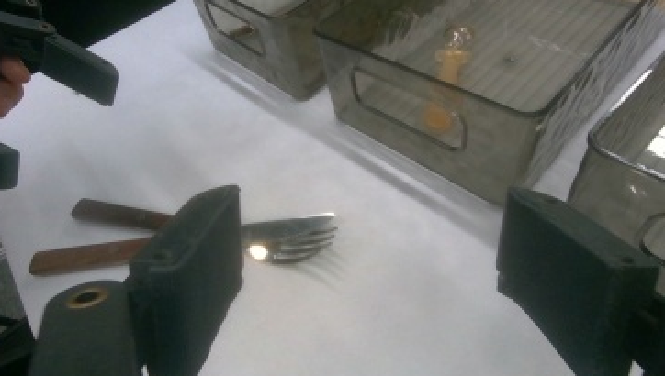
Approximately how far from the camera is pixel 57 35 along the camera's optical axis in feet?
0.719

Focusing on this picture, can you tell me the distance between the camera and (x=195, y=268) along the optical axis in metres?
0.070

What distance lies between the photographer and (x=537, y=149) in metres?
0.203

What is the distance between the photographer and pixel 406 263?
0.227 meters

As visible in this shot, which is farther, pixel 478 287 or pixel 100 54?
pixel 100 54

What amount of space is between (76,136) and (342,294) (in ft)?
0.959

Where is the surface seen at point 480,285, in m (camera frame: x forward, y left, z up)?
(0.212, -0.079, -0.052)

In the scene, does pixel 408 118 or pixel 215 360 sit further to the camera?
pixel 408 118

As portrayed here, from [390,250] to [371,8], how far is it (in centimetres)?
17.3

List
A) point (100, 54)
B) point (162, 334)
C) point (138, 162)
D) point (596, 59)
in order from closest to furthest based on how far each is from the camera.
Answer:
point (162, 334), point (596, 59), point (138, 162), point (100, 54)

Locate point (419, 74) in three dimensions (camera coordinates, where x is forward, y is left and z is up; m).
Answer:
(0.209, -0.046, 0.060)

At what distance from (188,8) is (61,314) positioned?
502mm

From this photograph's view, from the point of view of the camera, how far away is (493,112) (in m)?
0.189

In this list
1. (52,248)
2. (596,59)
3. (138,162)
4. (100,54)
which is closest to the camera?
(596,59)

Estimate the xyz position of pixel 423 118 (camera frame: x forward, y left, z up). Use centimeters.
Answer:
(28.2, -6.4, 4.9)

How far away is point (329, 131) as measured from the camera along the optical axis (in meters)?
0.306

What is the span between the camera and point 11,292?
3.579 ft

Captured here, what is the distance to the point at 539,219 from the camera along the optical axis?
0.276 feet

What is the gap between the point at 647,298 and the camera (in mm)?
67

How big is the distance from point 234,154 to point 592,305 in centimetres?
27.1

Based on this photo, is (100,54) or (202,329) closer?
(202,329)

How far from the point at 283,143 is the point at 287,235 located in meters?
0.089

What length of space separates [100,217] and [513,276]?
279 millimetres
